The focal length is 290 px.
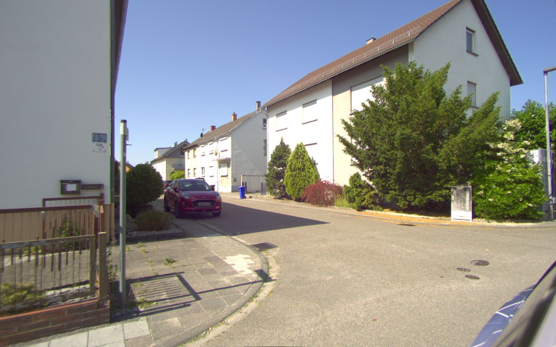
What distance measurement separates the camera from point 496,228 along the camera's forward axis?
8104 millimetres

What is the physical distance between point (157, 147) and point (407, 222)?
7470cm

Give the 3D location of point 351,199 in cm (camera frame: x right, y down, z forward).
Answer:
(370, 137, 1373)

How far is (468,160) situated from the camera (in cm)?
947

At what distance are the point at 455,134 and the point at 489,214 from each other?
110 inches

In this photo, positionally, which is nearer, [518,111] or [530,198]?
[530,198]

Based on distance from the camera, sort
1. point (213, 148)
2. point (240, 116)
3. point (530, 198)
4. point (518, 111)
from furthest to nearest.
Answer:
point (240, 116), point (213, 148), point (518, 111), point (530, 198)

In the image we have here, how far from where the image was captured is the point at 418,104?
9.55 m

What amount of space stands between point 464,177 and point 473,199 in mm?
831

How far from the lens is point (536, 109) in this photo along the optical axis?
16.0m

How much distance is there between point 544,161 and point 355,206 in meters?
6.74

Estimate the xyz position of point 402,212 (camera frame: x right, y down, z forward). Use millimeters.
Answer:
(5067, 1595, 11315)

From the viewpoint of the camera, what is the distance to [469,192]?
9652mm

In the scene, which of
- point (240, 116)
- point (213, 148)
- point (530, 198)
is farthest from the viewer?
point (240, 116)

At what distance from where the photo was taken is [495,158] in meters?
9.34

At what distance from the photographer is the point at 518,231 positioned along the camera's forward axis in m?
7.55

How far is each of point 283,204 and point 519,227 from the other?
34.8 feet

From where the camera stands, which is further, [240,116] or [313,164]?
[240,116]

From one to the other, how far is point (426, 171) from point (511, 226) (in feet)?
13.2

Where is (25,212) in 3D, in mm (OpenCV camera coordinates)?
(-5061, 836, 5842)

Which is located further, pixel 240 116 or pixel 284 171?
pixel 240 116

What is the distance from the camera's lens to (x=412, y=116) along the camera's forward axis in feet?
31.9

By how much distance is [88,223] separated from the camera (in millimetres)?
6387
